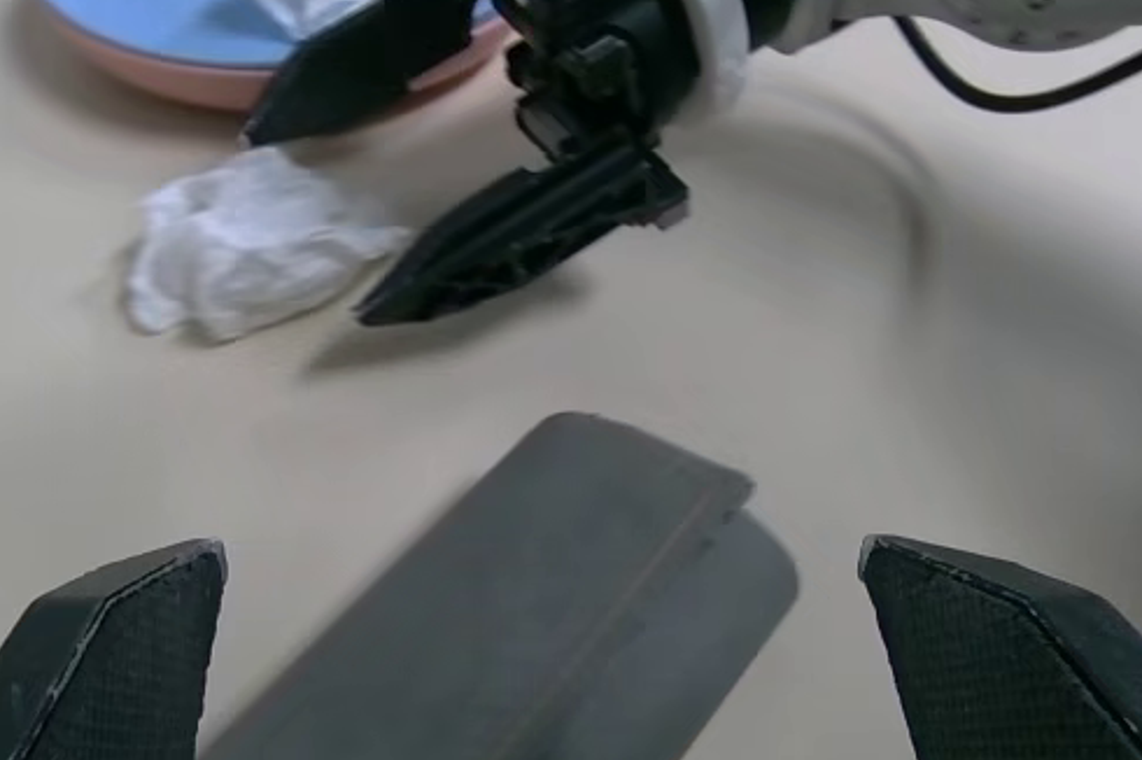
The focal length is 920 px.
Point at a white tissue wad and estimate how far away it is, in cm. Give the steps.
Pixel: (255, 241)
Opposite edges: (129, 296), (355, 196)
Size in the image = √((355 - 129)² + (296 - 196)²) = 247 px
Physical size ≈ 6.8 cm
Depth = focal length × physical size / size in the image = 920 × 6.8 / 247 = 25.3 cm
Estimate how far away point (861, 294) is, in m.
0.263
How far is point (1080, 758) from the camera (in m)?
0.066
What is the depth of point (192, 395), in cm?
24.1
